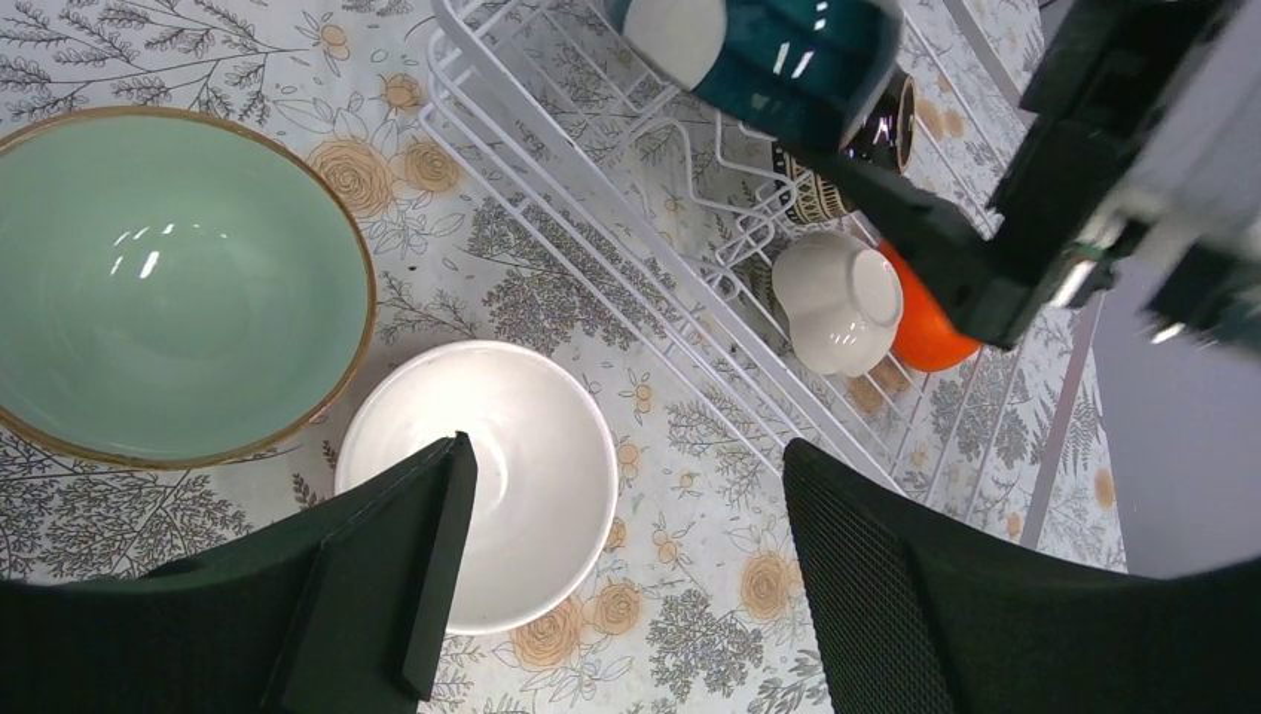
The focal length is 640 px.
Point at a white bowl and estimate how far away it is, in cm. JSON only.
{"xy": [513, 446], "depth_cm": 31.4}
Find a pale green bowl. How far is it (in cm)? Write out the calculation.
Pixel: (164, 283)
Edge pixels: (188, 112), (188, 467)
Size in the image = 467 - 112 = 355 px
Actual size ≈ 11.9 cm
Depth = focal length * actual size / size in the image = 640 * 11.9 / 355 = 21.5 cm
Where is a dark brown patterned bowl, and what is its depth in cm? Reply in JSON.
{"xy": [881, 137], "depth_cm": 34.3}
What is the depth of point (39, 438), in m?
0.183
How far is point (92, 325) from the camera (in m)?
0.215
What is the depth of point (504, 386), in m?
0.291
